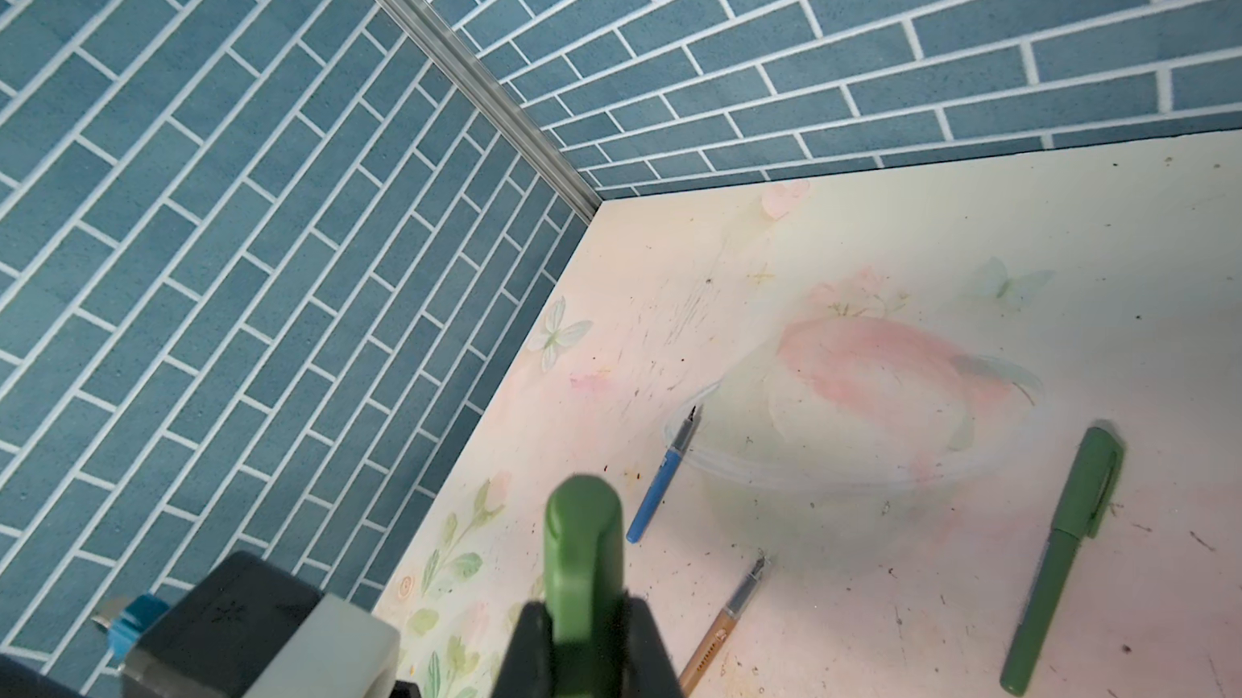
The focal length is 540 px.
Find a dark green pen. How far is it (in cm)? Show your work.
Location: (1094, 470)
Endpoints: (1011, 693), (1110, 433)
Size in the image = √((1110 − 1011)² + (693 − 433)²) = 278 px
True size ≈ 13.8 cm
Depth = focal length × true size / size in the image = 540 × 13.8 / 278 = 26.8 cm
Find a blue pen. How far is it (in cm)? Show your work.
Location: (686, 430)
Endpoints: (630, 541), (698, 407)
Size in the image = √((698 − 630)² + (541 − 407)²) = 150 px
True size ≈ 12.5 cm
Depth = focal length × true size / size in the image = 540 × 12.5 / 150 = 45.0 cm
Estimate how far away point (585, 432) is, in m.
0.580
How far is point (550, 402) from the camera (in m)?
0.648
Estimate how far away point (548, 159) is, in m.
0.800
